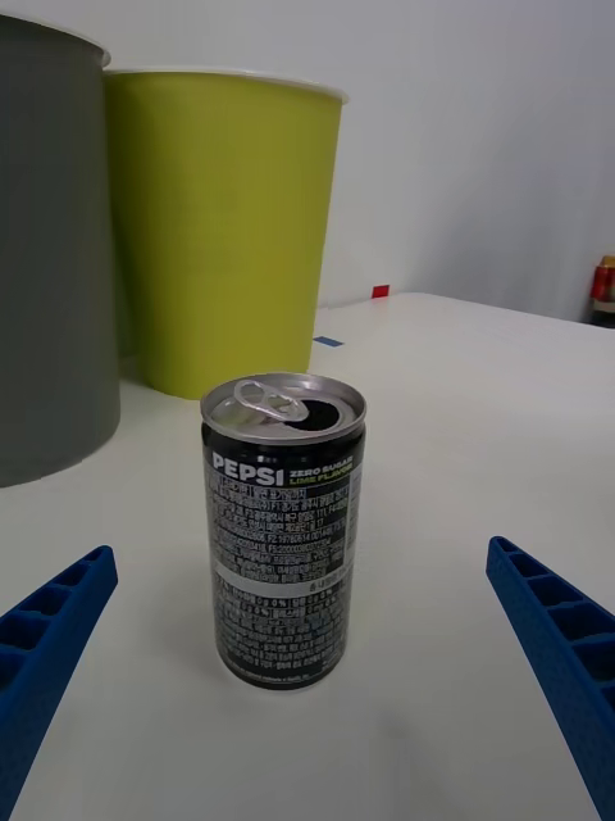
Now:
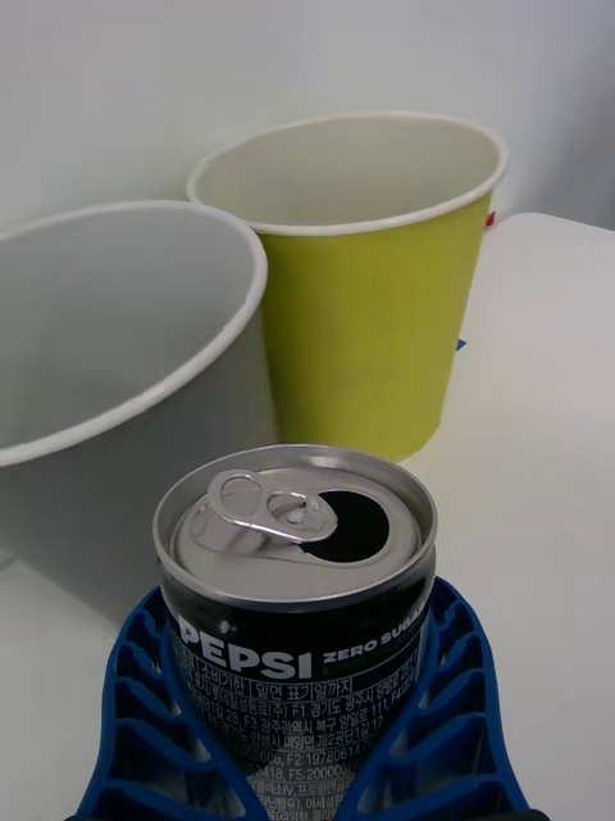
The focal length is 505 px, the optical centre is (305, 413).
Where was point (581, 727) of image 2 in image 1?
[393, 562]
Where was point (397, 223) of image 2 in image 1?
[235, 73]
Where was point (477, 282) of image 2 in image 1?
[365, 318]
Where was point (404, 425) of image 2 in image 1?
[259, 344]
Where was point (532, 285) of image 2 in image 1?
[413, 322]
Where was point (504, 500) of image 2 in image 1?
hidden
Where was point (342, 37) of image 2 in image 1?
[244, 66]
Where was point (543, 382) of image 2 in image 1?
[410, 365]
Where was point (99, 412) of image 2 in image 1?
out of view
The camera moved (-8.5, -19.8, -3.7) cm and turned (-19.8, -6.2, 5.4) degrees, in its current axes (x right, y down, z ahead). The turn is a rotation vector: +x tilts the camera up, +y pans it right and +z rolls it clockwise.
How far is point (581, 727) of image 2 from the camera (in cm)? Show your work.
Match in image 1: (393, 562)
Lens distortion: small
Without the rotation = (393, 562) rotated by (19.8, 6.2, -5.4) degrees = (452, 374)
Disparity in y = 374 - 727 = -353 px
Pixels from centre = 374 - 413 = -39 px
Depth = (focal length × move down - pixels from centre × move ahead) / disparity = (505 × (-19.8) - (-39) × (-3.7)) / (-353) = (-9999 - 144.3) / (-353) = -10143.3 / (-353) = 28.7 cm
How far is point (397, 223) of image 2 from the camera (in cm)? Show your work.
Match in image 1: (235, 73)
Lens distortion: small
Without the rotation = (235, 73) rotated by (19.8, 6.2, -5.4) degrees = (220, -255)
Disparity in y = -255 - 223 = -478 px
Pixels from centre = -255 - 413 = -668 px
Depth = (focal length × move down - pixels from centre × move ahead) / disparity = (505 × (-19.8) - (-668) × (-3.7)) / (-478) = (-9999 - 2471.6) / (-478) = -12470.6 / (-478) = 26.1 cm
